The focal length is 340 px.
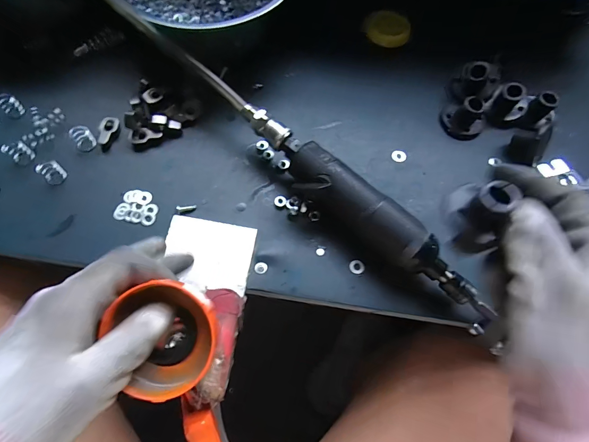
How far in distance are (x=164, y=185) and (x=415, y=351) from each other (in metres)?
0.299

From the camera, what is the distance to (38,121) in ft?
0.988

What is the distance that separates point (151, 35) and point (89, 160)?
127 mm

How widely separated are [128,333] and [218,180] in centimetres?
17.1

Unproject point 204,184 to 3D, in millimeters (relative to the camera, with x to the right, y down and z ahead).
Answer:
(-84, -34, 308)

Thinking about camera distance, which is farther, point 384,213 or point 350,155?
point 350,155

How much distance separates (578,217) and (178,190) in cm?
28.1

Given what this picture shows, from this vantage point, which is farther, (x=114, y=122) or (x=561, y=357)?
(x=114, y=122)

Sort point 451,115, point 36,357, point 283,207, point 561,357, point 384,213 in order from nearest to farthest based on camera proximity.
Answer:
point 36,357 < point 561,357 < point 384,213 < point 283,207 < point 451,115

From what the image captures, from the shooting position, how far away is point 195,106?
327 mm

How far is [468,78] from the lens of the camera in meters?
0.358

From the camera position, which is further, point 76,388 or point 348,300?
point 348,300

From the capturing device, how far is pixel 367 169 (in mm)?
335

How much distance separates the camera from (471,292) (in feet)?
0.911

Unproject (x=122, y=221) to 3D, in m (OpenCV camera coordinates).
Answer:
(-0.152, 0.000, 0.287)

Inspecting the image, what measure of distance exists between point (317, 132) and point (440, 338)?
23.6cm

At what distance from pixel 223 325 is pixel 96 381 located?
9.1cm

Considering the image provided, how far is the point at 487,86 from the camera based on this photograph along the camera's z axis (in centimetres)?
37.2

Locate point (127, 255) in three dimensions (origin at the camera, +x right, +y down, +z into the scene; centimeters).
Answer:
(-9.7, 2.0, 19.0)

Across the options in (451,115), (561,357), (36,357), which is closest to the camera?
(36,357)

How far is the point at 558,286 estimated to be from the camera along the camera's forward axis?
0.587 ft

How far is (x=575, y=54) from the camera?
1.414ft

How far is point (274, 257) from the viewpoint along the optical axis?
29.1 centimetres
